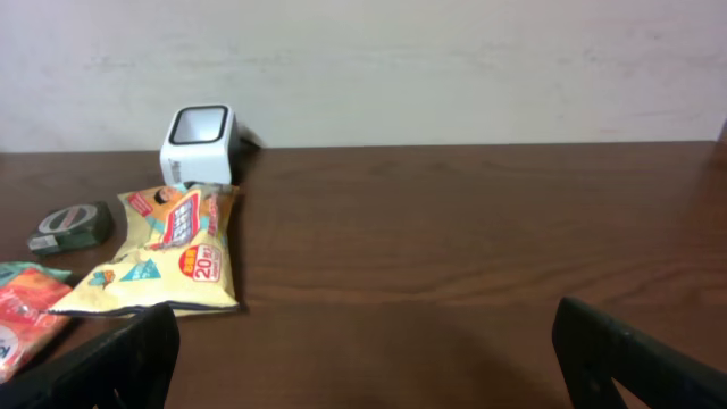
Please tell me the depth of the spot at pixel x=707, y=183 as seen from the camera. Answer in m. 0.47
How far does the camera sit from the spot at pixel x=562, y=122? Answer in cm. 59
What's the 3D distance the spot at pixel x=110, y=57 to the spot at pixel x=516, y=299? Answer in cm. 64
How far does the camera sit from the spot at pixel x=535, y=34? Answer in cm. 53
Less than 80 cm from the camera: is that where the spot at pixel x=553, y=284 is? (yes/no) Yes.
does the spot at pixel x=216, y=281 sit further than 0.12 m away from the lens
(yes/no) Yes.
